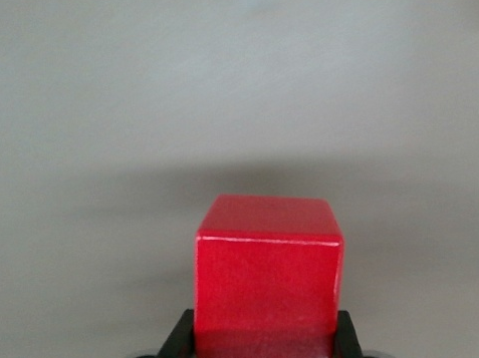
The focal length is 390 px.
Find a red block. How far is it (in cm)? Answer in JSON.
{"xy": [268, 250], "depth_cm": 13.0}
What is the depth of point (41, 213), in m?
0.236
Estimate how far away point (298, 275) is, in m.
0.132
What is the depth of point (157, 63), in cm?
22.6
